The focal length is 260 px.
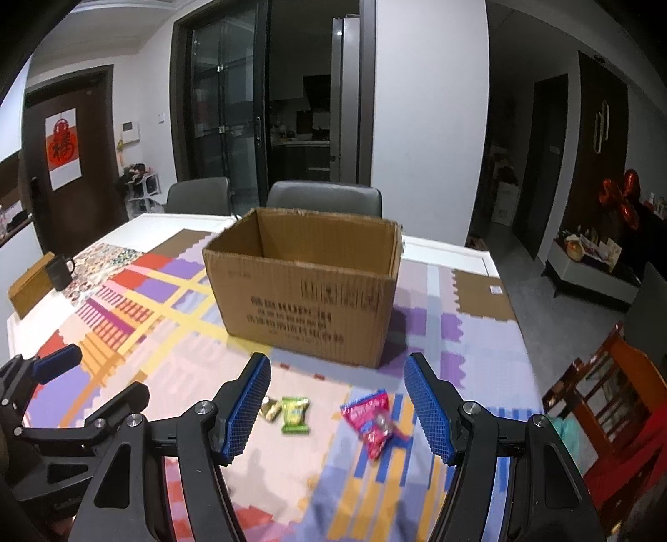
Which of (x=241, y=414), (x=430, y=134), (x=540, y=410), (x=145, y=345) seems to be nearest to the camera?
(x=241, y=414)

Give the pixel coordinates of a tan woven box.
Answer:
(29,288)

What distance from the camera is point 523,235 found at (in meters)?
2.485

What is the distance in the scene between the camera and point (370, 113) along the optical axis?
3.651 feet

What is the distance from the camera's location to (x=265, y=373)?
108 mm

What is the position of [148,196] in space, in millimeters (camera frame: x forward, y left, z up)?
(1665, 1615, 771)

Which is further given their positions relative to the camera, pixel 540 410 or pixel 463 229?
pixel 463 229

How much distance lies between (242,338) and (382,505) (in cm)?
29.7

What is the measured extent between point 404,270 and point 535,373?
1.240m

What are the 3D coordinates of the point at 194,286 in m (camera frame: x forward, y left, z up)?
(0.476, 0.297, 0.002)

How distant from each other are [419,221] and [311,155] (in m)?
2.430

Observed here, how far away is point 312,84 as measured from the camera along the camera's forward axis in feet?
8.955

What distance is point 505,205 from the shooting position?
8.967ft

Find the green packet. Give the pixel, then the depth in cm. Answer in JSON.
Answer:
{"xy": [295, 414], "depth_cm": 26.1}

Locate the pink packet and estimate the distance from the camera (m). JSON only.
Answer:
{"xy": [373, 421], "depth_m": 0.244}

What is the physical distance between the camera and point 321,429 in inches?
10.18

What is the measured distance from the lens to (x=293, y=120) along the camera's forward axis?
10.670ft

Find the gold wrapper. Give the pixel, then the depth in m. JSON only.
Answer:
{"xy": [270, 410], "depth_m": 0.268}

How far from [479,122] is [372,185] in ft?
2.309

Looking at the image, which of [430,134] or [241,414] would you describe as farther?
[430,134]

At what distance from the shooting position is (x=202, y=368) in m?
0.317

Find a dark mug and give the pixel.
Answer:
[59,271]
